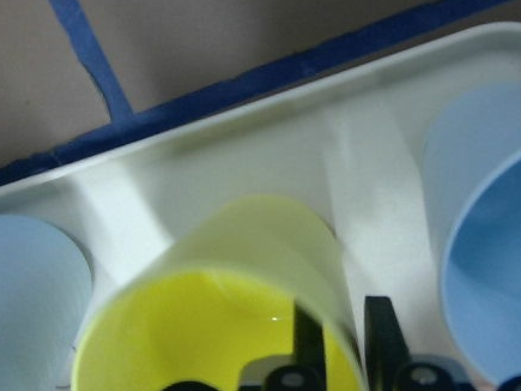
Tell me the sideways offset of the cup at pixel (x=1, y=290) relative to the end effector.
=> That's 4.1 in to the left.
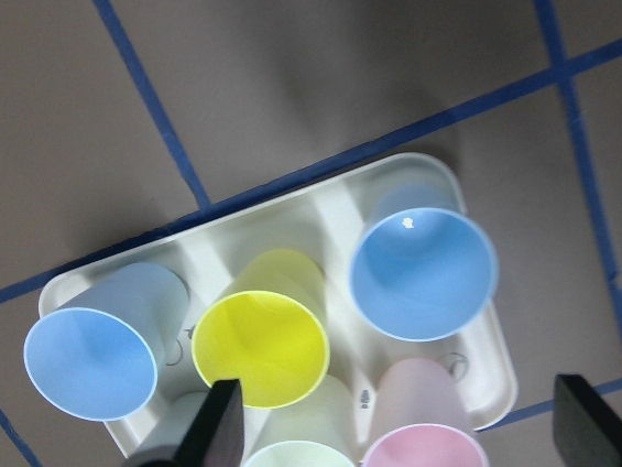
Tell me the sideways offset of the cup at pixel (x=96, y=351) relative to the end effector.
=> That's 6.5 in to the left.
